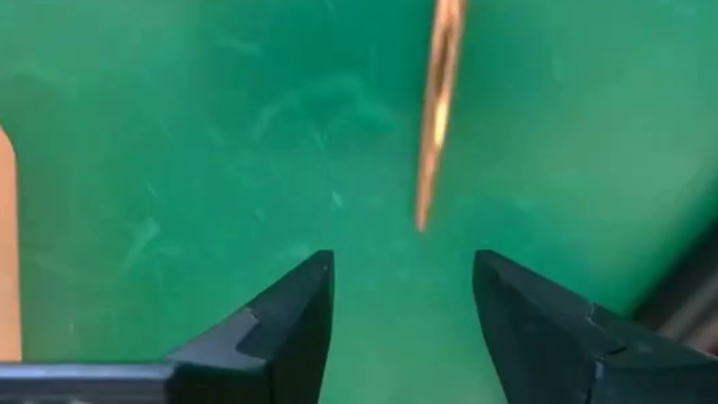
Q1. please estimate depth for the spot at x=606, y=235
Report lengths in cm. No need to be exact. Tell me briefly.
A1. 17 cm from the camera.

Q2. Say which is more distant from the camera: the spot at x=568, y=220 or the spot at x=674, y=96. Tell me briefly.
A2. The spot at x=568, y=220, by depth.

Q3. What's the z-distance of the spot at x=51, y=79 from the camera, in cm? No need to be exact. Tell me briefly.
A3. Its depth is about 15 cm.

Q4. What distance separates the spot at x=295, y=184 from the camera, in cm? No need to be exact. Tell me briefly.
A4. It's roughly 16 cm from the lens.

Q5. What distance separates the spot at x=163, y=180 from the camera, in cm? No need to be exact. Tell me briefly.
A5. That's 17 cm.

Q6. How far away does the spot at x=392, y=272 sit from the point where this was shot, in cm? No need to be exact. Tell me briefly.
A6. That's 18 cm.

Q7. How distant is the spot at x=392, y=272 from the spot at x=568, y=220, in cm? No need to be exact. Tell me briefly.
A7. 7 cm or so.

